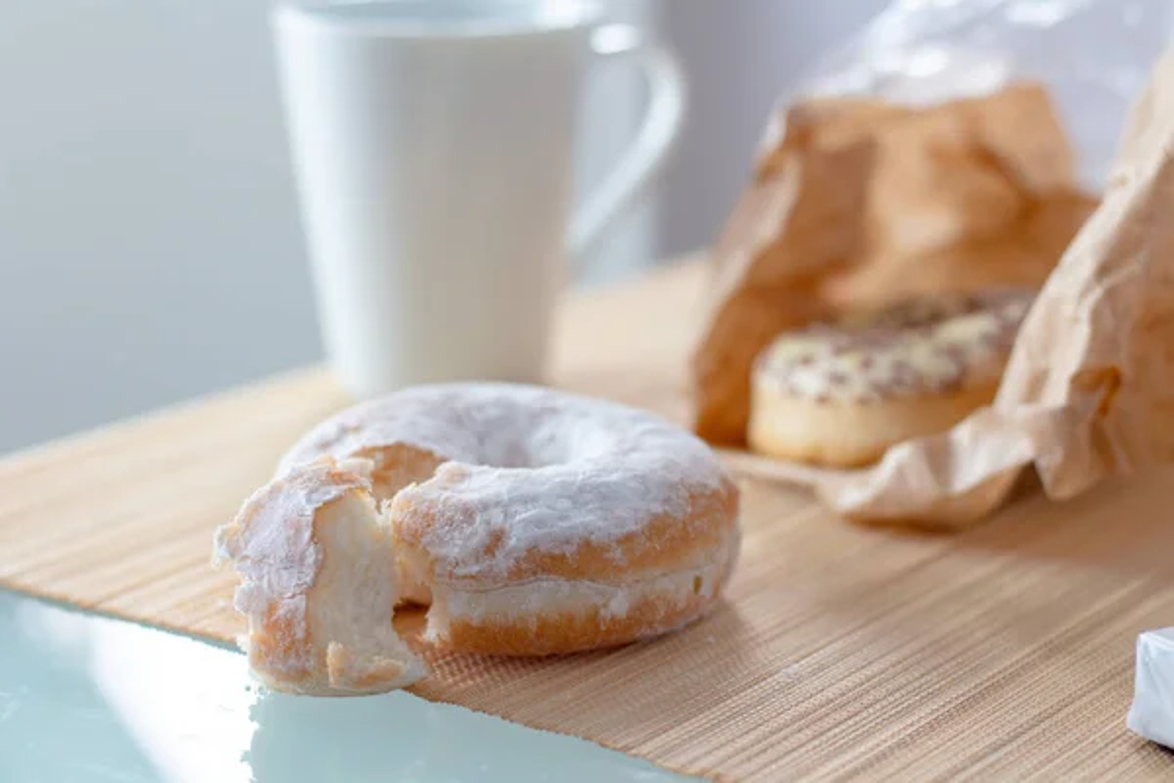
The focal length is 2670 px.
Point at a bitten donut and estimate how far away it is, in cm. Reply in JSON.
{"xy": [480, 533], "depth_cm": 52.9}
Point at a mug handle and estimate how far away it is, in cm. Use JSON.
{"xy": [644, 139], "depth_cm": 74.9}
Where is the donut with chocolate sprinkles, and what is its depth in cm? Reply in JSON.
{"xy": [881, 376], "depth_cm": 65.6}
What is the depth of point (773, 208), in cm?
69.9
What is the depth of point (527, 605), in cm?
53.5
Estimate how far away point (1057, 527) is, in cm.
62.3
